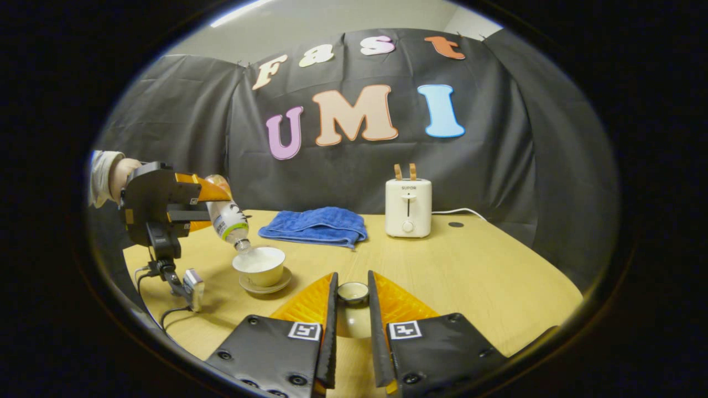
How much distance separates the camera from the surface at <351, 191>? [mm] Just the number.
761
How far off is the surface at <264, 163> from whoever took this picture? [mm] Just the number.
857
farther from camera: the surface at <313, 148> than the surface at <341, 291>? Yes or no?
yes
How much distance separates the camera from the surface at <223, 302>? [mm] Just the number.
182
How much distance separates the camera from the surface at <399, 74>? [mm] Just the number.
557
